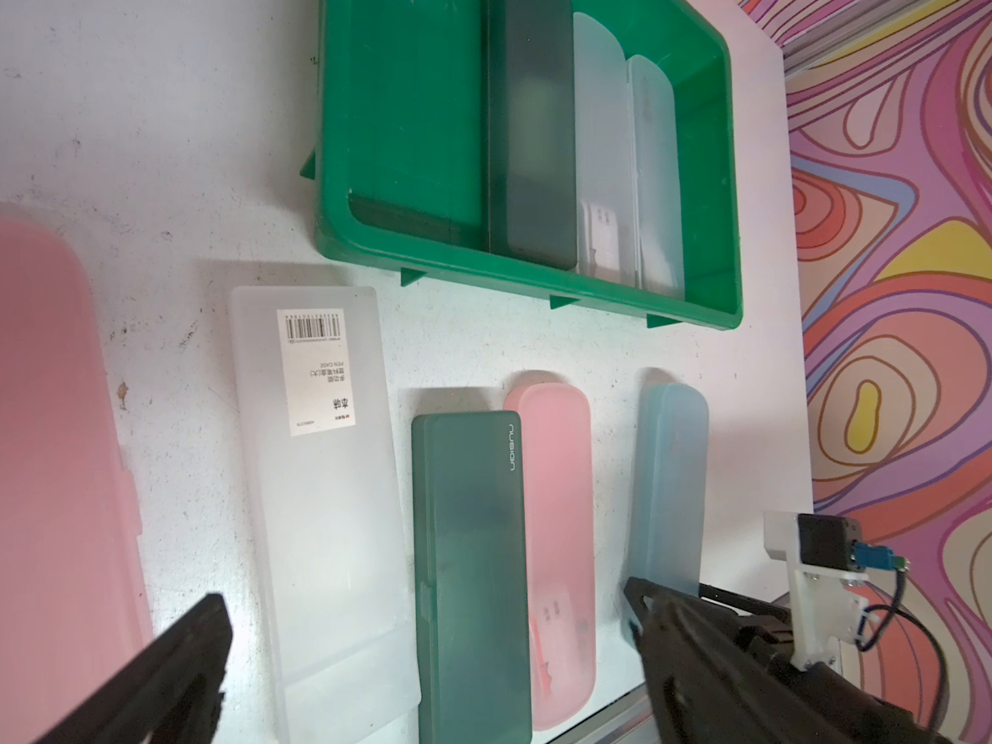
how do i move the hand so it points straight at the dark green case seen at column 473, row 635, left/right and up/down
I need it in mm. right 23 mm and down 151 mm
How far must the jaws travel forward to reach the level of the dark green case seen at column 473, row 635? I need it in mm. 98 mm
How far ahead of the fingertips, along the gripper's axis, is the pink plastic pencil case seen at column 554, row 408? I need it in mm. 199 mm
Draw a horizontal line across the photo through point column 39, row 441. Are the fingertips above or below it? below
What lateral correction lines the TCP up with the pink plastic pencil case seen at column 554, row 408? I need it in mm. right 85 mm
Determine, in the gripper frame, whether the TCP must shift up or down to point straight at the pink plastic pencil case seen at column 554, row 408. down
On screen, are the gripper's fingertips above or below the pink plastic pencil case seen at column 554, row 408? below
